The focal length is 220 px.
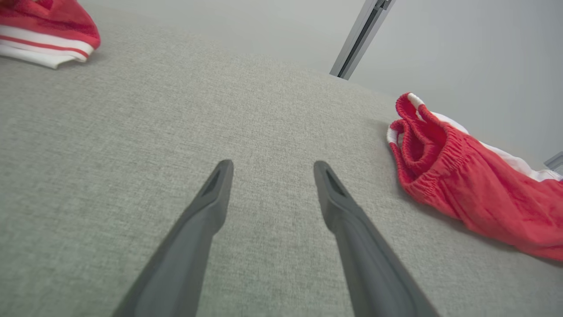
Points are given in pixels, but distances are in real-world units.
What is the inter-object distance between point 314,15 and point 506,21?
1.739 ft

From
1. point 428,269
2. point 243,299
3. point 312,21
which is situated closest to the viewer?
point 243,299

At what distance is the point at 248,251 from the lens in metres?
0.123

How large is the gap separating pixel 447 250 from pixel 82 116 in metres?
0.292

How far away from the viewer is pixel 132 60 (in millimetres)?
213

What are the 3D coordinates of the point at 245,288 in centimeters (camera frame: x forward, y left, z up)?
(11.2, 1.9, -7.1)

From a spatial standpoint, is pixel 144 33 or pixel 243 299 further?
pixel 144 33

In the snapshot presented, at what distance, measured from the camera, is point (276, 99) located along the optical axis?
0.237 metres

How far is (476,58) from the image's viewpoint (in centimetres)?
61.9

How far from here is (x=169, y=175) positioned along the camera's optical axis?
13.9 cm

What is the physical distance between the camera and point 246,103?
215 mm

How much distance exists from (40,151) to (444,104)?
94.6 centimetres

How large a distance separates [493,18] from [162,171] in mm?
858

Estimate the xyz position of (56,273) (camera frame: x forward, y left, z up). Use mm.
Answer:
(91, 102, -55)

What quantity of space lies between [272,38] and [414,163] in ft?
1.831

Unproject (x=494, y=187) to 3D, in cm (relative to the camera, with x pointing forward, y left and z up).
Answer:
(16.8, -17.3, -2.8)

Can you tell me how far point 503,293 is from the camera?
155 mm

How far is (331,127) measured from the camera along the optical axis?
230 mm

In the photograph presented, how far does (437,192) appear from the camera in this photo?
0.176 metres

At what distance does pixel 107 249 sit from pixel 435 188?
0.226 metres

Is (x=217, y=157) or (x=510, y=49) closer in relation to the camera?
(x=217, y=157)

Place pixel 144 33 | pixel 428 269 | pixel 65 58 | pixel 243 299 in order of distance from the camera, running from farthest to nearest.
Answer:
1. pixel 144 33
2. pixel 65 58
3. pixel 428 269
4. pixel 243 299

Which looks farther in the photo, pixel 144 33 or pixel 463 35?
pixel 463 35
